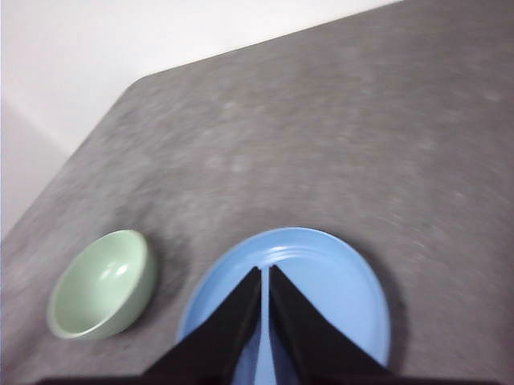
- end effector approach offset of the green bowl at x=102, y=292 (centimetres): 30.1
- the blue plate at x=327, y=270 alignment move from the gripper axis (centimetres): right: 6.1, then down: 12.7
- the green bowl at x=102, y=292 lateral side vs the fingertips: left
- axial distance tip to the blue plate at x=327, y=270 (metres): 0.196
